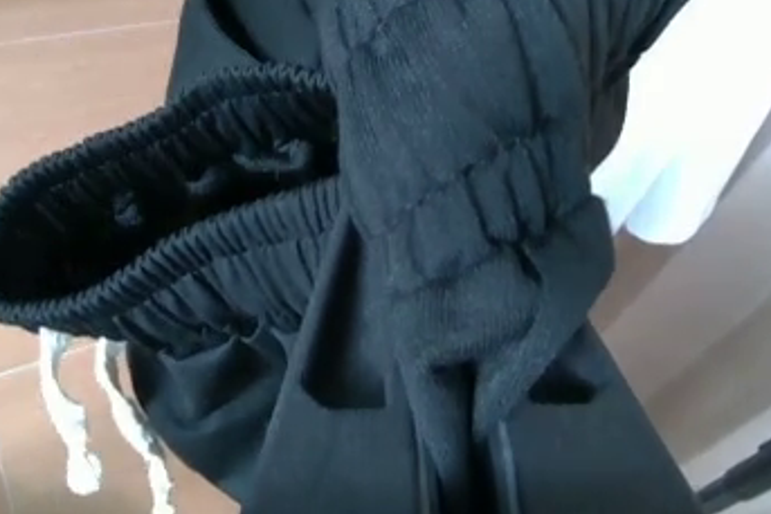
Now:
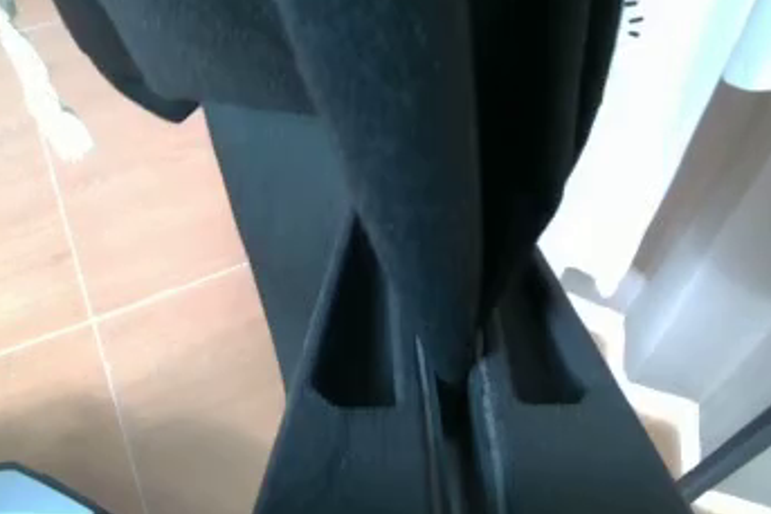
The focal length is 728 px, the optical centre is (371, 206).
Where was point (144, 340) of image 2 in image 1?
[34, 405]
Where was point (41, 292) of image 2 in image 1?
out of view
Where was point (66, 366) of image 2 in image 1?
out of view
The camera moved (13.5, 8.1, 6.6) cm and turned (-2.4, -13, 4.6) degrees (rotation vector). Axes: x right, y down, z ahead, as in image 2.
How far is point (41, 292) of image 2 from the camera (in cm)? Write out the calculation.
Same point in image 1: out of view, so can't triangulate
Depth ~ 125.2 cm
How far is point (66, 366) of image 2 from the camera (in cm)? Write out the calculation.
Same point in image 1: out of view, so can't triangulate
Depth ~ 117.7 cm
